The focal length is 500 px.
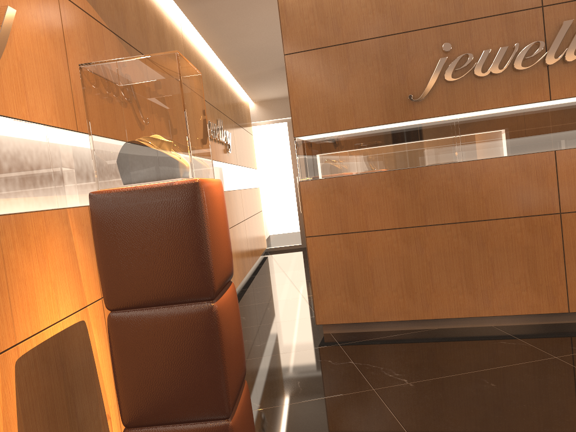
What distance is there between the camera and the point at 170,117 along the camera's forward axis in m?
1.95

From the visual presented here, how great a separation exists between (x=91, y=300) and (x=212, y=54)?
5090 millimetres

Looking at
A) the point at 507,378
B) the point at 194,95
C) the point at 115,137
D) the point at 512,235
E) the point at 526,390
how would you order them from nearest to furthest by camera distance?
1. the point at 115,137
2. the point at 194,95
3. the point at 526,390
4. the point at 507,378
5. the point at 512,235

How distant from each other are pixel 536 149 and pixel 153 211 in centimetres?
338

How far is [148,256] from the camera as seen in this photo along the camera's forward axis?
1.96 metres

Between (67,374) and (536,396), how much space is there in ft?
8.58

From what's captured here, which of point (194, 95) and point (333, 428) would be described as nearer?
point (194, 95)

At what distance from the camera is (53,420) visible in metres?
2.16

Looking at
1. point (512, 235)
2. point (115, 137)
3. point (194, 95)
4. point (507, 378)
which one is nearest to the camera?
point (115, 137)

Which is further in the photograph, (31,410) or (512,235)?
(512,235)

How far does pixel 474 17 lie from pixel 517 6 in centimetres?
33

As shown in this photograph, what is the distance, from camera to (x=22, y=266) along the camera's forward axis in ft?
6.79

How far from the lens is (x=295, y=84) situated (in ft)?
14.8

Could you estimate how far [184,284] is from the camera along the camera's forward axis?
6.43ft

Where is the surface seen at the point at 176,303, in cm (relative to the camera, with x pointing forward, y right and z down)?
(199, -44, 35)

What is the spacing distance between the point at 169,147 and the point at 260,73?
6.65 m

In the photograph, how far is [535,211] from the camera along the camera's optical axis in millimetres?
4126

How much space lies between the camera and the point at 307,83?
4.48m

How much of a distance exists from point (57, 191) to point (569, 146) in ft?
12.4

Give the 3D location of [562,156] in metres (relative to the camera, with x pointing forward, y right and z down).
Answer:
(4.04, 2.23, -0.49)

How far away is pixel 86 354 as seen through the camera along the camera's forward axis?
8.25 feet

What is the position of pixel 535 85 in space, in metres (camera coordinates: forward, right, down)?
(4.04, 2.00, -1.06)

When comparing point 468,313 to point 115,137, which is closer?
point 115,137
